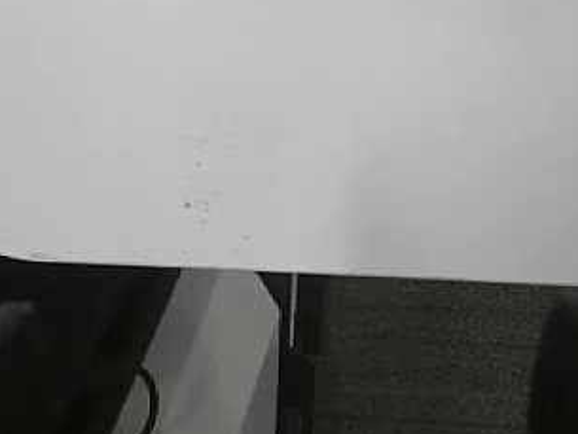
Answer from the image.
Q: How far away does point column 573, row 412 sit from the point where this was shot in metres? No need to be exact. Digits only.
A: 0.11
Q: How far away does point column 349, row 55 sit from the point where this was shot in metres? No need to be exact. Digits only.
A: 0.25
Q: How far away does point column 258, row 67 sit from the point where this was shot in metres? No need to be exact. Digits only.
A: 0.25
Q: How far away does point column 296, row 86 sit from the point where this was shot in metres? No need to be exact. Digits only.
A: 0.25
